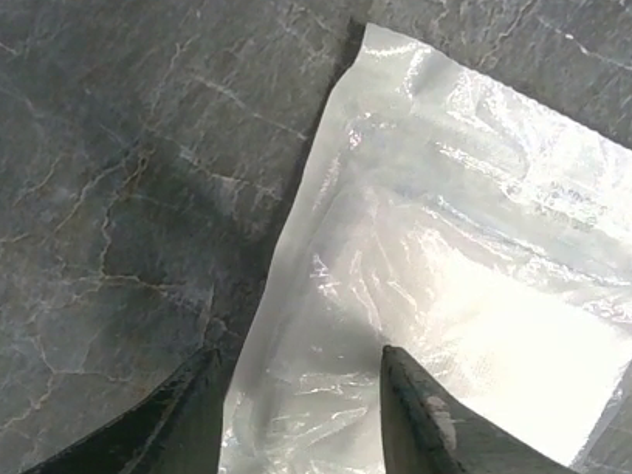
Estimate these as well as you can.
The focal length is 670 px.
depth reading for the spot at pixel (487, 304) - 14.9 cm.
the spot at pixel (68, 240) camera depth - 14.0 cm.
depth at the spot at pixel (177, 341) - 15.1 cm.
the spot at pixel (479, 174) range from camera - 14.7 cm.
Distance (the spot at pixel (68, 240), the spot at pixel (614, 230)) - 12.2 cm.
